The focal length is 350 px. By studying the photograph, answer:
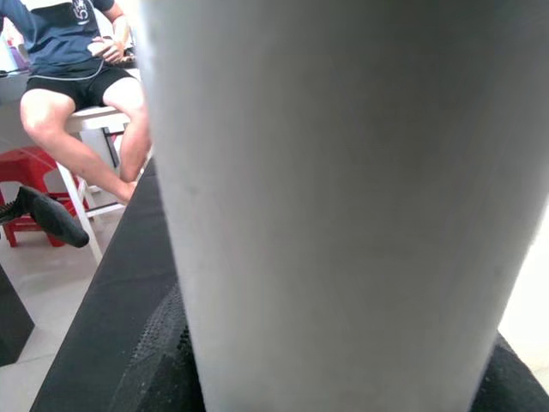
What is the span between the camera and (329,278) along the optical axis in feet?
0.159

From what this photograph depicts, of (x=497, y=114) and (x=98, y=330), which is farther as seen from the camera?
(x=98, y=330)

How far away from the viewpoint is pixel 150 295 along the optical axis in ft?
0.824

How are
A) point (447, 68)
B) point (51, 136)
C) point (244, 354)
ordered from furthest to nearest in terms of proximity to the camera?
point (51, 136), point (244, 354), point (447, 68)

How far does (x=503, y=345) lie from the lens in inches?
2.67

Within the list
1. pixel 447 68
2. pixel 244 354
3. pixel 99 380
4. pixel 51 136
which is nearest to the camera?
pixel 447 68

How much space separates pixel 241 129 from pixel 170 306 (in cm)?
4.6

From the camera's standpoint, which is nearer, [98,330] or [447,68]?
[447,68]

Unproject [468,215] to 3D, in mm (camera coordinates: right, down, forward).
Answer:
(25, 2, 45)

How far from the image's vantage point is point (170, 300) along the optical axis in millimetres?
75

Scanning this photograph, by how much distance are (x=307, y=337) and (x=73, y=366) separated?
20.8 cm

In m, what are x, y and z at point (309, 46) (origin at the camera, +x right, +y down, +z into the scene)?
(0.004, -0.017, 0.039)

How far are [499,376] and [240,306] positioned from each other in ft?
0.167

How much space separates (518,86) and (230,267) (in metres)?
0.044

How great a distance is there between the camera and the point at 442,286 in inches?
1.93

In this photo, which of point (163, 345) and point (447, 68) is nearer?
point (447, 68)

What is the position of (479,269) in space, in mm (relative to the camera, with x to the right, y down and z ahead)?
(29, 10, 49)

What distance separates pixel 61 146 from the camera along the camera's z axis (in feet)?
3.973

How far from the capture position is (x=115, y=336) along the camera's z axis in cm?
21.9

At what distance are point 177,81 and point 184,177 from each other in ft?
0.044

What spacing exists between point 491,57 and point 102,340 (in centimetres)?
24.6

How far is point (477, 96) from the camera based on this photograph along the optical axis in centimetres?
3.9

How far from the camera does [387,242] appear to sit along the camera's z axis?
1.80 inches
